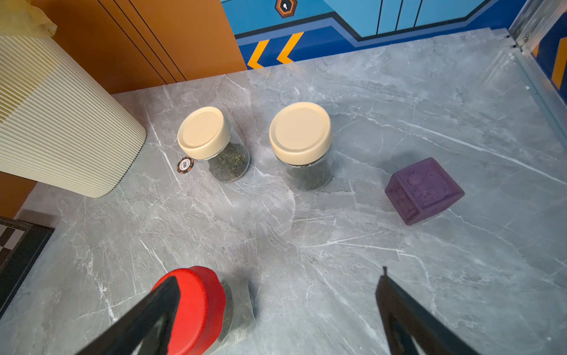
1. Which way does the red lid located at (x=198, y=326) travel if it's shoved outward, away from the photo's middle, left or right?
Left.
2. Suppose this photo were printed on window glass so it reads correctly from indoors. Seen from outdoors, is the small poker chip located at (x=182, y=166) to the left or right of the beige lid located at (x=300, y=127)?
Right.
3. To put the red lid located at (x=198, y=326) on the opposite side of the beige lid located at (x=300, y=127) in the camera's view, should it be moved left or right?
Right.
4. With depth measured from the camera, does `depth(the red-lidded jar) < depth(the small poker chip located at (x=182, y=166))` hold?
Yes.
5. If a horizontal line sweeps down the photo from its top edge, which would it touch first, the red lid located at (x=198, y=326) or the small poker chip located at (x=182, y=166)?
The small poker chip.
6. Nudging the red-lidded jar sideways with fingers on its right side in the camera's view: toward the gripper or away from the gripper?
Away from the gripper.
